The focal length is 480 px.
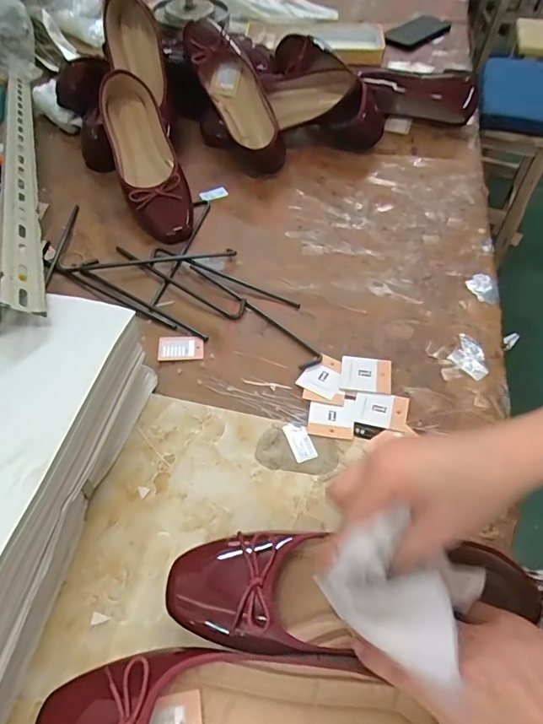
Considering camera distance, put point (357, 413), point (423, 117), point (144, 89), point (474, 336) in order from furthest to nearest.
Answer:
point (423, 117) → point (144, 89) → point (474, 336) → point (357, 413)

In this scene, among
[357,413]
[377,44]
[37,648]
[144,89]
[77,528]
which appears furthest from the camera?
[377,44]

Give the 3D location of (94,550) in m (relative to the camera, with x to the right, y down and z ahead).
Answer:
(-0.144, 0.154, 0.389)

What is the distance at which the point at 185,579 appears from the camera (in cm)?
35.3

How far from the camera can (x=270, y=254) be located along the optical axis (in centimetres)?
63.9

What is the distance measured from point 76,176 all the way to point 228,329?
40.2cm

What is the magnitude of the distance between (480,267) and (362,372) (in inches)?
9.73

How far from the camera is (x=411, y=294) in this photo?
0.591 metres

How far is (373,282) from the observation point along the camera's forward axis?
608 millimetres

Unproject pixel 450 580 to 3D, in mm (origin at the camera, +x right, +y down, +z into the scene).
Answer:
(116, 141, 308)

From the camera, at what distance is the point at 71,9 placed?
3.391 feet

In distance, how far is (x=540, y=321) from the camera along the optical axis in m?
1.501

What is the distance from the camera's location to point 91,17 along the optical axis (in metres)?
1.004

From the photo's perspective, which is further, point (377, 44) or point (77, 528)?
point (377, 44)

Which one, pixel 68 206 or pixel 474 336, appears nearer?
pixel 474 336

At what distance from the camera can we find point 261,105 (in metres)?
0.742

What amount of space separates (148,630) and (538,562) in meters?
0.673

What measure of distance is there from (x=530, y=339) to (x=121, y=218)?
133.4 cm

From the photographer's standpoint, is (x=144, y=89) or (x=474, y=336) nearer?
(x=474, y=336)

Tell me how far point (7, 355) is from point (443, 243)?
54.8 centimetres

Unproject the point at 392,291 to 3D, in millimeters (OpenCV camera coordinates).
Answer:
(151, -88, 595)

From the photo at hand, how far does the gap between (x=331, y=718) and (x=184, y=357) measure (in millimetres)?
343

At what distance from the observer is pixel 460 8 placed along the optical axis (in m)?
1.023
